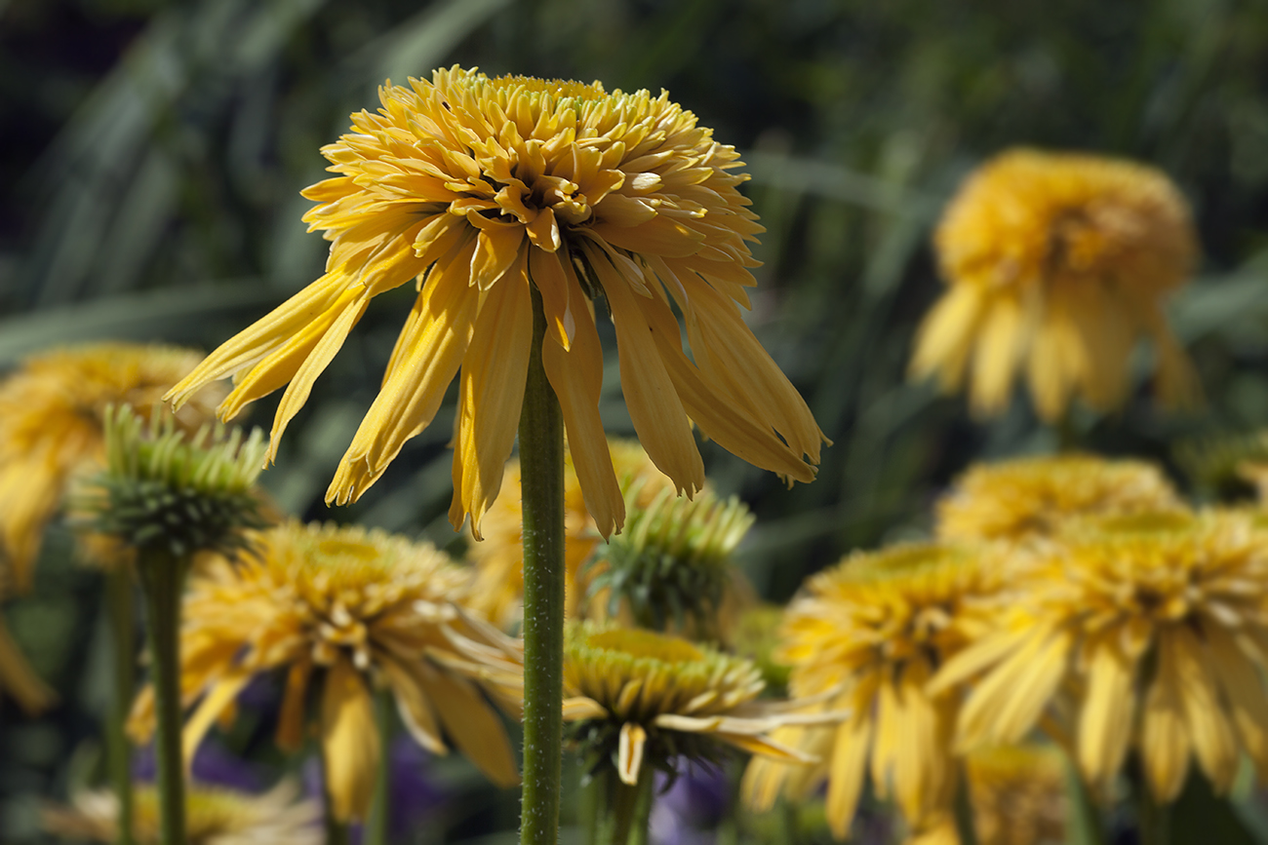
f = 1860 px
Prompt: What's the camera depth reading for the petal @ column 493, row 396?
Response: 9.8 inches

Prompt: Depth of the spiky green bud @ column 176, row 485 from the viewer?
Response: 13.0 inches

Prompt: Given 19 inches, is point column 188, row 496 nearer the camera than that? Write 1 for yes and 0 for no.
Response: 1

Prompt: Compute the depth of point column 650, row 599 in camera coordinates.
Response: 13.8 inches

